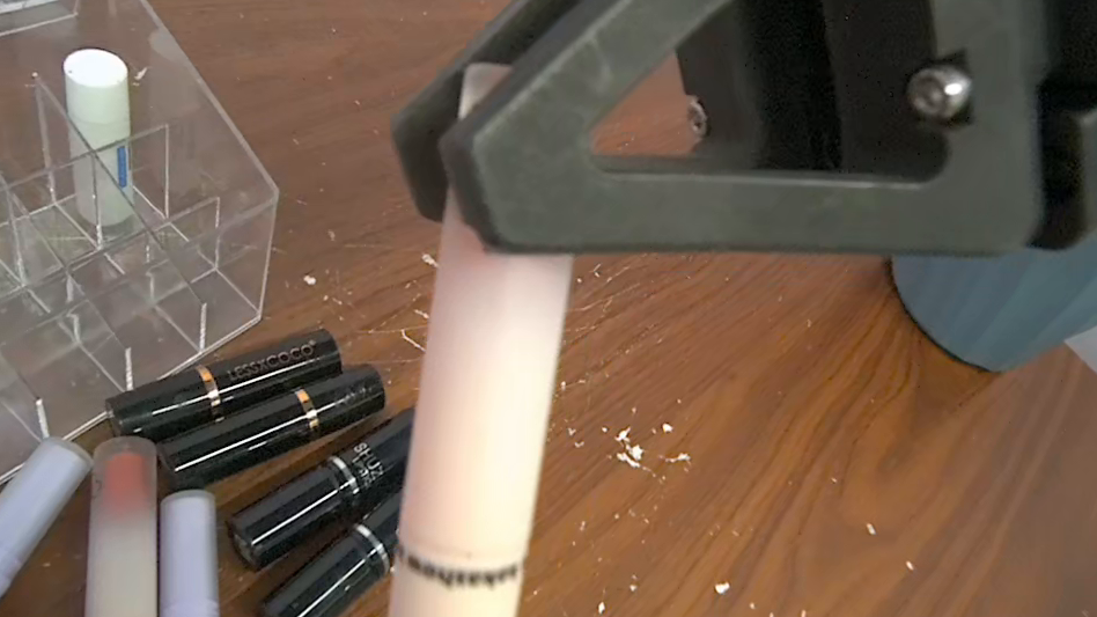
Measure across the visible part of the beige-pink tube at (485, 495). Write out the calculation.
Real span: about 1.7 cm
Opposite edges: (405, 483), (535, 503)
Span in pixels = sqrt((535 - 405)^2 + (503 - 483)^2) = 132 px
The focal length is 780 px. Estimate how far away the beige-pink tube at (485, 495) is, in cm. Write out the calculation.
Distance = focal length * real span / span in pixels = 780 * 1.7 / 132 = 10.0 cm
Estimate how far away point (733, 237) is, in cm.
9.6
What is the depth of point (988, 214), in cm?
10.2
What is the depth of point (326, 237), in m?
0.362
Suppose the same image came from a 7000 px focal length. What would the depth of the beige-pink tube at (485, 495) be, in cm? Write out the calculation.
Distance = focal length * real span / span in pixels = 7000 * 1.7 / 132 = 90.2 cm
